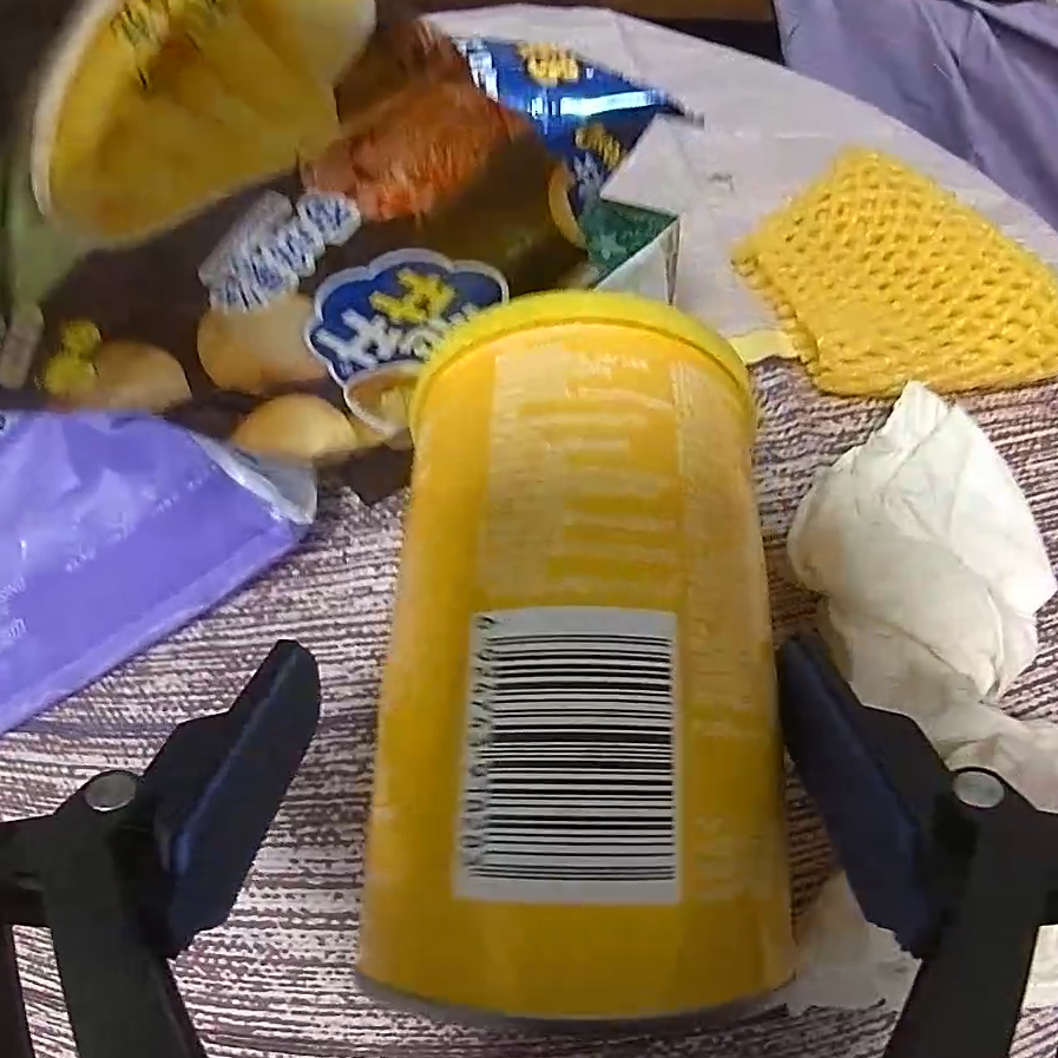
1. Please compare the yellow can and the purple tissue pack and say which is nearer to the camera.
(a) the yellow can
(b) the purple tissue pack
(a) the yellow can
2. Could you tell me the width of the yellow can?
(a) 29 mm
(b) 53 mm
(b) 53 mm
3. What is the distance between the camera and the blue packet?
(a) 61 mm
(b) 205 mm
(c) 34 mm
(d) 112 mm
(d) 112 mm
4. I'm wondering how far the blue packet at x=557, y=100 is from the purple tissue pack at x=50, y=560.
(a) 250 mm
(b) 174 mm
(b) 174 mm
